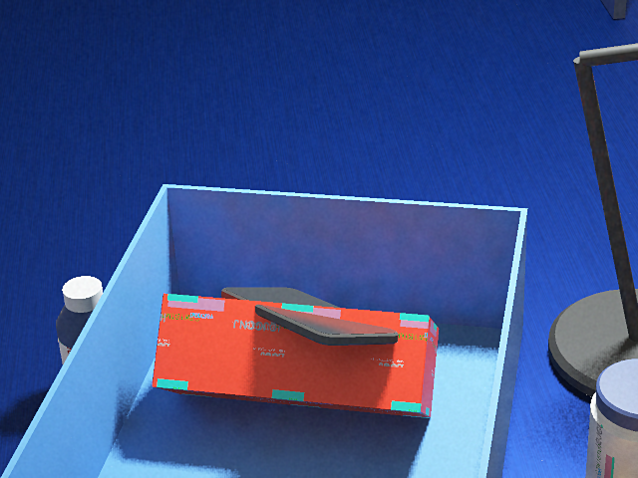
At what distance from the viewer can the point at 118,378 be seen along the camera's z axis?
110.6cm

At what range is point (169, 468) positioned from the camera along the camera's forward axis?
3.545ft

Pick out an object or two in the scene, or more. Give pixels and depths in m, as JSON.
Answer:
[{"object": "box", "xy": [292, 361], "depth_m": 1.065}, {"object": "phone", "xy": [310, 322], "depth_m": 1.039}]

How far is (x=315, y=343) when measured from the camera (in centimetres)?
106.4

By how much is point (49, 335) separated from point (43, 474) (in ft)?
0.916

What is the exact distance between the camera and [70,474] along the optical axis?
1.018 metres

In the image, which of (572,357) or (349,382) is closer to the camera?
(349,382)

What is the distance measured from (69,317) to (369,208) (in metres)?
0.254

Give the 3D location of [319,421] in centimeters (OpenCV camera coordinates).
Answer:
(0.0, 14.1, 111.7)

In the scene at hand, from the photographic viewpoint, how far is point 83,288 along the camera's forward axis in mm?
1108

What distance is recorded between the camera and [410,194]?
1393 millimetres

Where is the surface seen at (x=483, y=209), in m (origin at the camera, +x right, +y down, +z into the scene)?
(0.130, -0.023, 1.144)

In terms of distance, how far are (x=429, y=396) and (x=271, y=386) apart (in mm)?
122

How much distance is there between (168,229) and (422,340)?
0.267 meters

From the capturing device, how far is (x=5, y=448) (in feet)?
3.650

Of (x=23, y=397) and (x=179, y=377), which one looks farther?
(x=23, y=397)

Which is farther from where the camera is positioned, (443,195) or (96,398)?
(443,195)

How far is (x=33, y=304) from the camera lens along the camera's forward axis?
1.271m
